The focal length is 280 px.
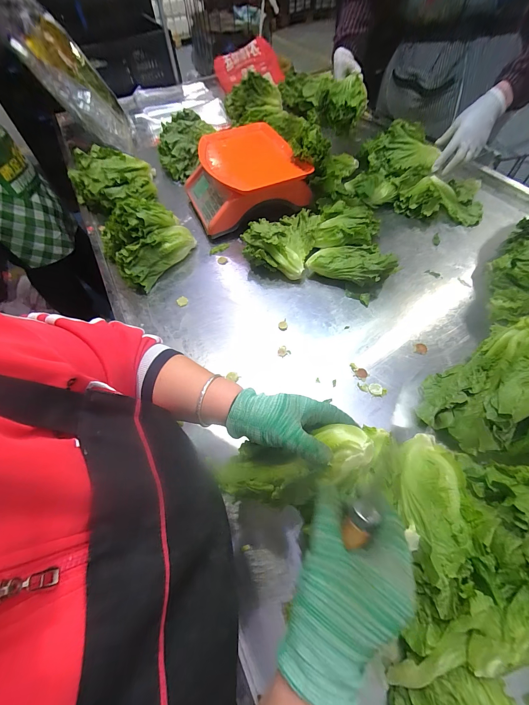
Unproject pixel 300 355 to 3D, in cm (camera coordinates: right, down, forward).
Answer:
(7.2, 0.6, 55.4)

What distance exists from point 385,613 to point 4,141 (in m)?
1.498

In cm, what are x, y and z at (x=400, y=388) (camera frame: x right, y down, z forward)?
(24.5, 6.4, 50.5)

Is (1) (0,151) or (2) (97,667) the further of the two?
(1) (0,151)

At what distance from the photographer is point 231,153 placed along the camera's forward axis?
2.708 ft

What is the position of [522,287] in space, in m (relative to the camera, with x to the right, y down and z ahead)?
(0.530, -0.133, 0.576)

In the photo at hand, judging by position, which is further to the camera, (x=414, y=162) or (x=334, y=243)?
(x=414, y=162)

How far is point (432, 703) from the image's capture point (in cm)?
29.0

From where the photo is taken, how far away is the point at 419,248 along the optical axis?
0.707 meters

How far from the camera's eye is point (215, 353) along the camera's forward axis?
566 millimetres

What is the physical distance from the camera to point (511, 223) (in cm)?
72.6

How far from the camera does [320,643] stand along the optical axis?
0.571 ft

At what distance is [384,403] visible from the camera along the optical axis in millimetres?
492

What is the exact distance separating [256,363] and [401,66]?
0.990 metres

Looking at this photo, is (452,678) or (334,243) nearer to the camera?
(452,678)

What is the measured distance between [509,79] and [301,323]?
2.475 feet

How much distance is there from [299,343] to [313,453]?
330 mm

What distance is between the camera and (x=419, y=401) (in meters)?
0.483

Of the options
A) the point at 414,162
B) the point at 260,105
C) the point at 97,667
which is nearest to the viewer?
the point at 97,667

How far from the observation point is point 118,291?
637 mm

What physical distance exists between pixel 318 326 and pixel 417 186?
515 millimetres

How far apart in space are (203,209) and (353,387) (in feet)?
1.958

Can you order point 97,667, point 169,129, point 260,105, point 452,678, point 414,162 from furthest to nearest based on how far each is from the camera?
point 260,105
point 169,129
point 414,162
point 452,678
point 97,667
